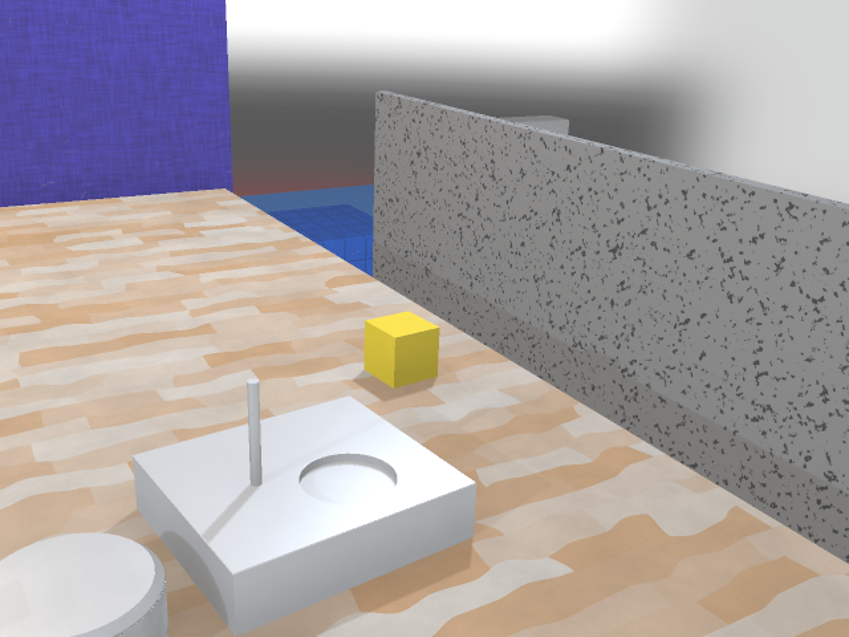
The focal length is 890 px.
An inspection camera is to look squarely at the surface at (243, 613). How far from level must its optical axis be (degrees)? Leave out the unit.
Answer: 0
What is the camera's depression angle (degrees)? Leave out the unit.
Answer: 21
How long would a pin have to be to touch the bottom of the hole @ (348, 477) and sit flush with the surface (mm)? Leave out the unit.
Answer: 5
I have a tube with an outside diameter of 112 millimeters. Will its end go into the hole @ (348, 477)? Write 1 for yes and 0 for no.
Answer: 0
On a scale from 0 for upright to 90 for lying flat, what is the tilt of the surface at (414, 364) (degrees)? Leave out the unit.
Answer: 0
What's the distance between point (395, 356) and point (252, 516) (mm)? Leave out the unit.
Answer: 245
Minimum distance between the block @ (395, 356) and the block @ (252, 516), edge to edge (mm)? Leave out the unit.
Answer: 92
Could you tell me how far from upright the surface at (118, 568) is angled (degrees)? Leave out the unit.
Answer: 90
